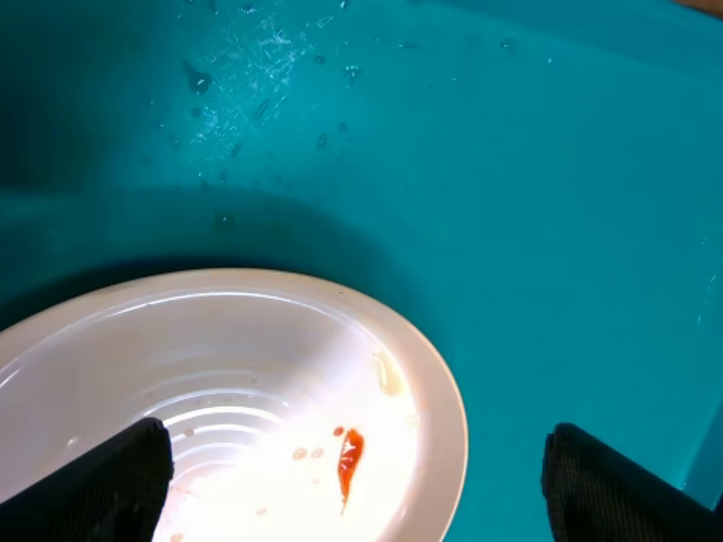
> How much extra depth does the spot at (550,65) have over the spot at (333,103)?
~2.5 cm.
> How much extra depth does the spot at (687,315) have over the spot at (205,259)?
~10.8 cm.
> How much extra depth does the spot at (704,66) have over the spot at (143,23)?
~7.2 cm.
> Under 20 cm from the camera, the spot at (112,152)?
Yes.
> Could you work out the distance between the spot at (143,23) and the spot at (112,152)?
~3.3 cm.
